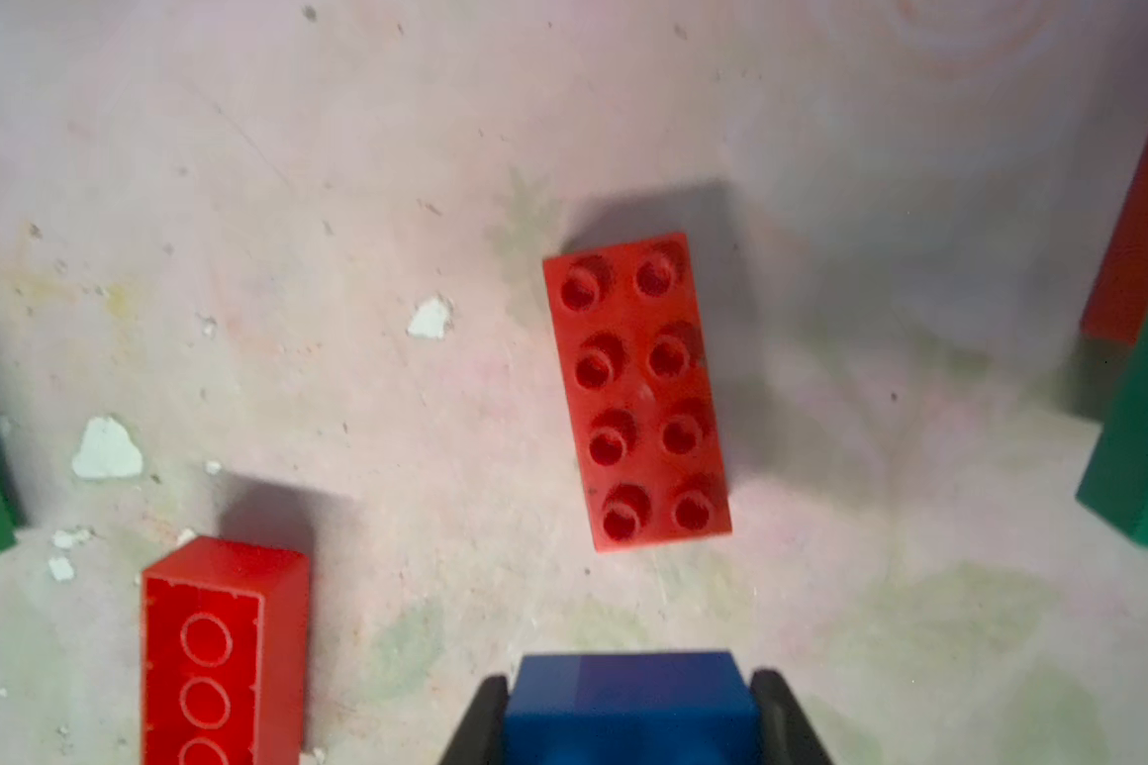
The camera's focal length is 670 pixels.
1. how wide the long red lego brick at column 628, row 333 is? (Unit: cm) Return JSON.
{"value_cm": 3.2}
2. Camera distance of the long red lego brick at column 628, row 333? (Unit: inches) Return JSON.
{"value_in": 5.8}
